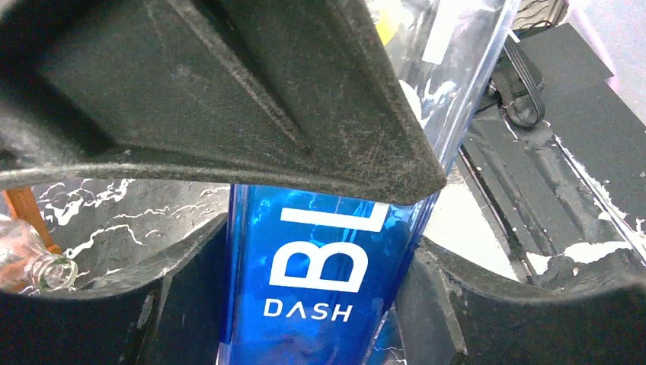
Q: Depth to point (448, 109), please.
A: 8.4 cm
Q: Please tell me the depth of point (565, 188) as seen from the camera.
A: 24.4 cm
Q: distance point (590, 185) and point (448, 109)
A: 22.7 cm
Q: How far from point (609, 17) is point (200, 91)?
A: 36.6 cm
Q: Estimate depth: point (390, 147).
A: 7.2 cm
